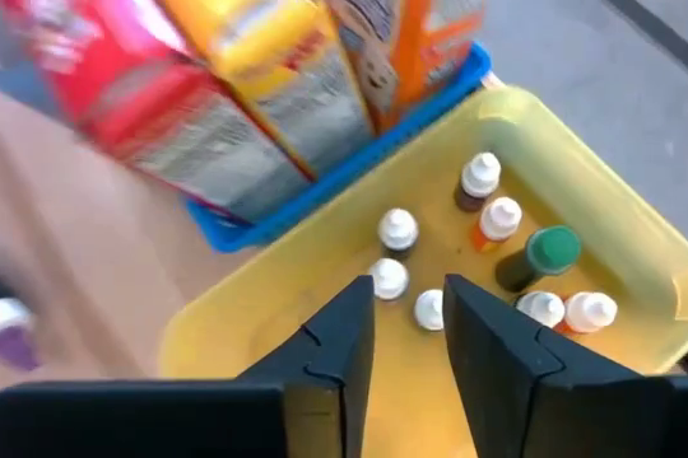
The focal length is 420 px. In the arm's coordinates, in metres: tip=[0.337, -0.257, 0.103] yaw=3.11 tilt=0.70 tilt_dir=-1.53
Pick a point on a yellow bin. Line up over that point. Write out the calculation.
Yellow bin: pixel (635, 242)
Spot straight below the gripper: (410, 335)
Offset right in the picture ≈ 0.093 m
Offset up in the picture ≈ 0.032 m
Picture right, in the arm's axes = (cos(yaw), sin(yaw)) = (cos(3.11), sin(3.11)) = (-1.000, 0.032)
Picture up, in the arm's axes = (-sin(yaw), cos(yaw)) = (-0.032, -1.000)
Move = offset right × picture right + offset up × picture up = 0.093 × (-1.000, 0.032) + 0.032 × (-0.032, -1.000) = (-0.094, -0.029) m
New position = tip + move = (0.337, -0.257) + (-0.094, -0.029) = (0.243, -0.286) m
Length of the move = √((-0.094)² + (-0.029)²) = 0.098 m
Lined up to begin with (within 0.02 m)? 0.098 ≥ 0.02, so no
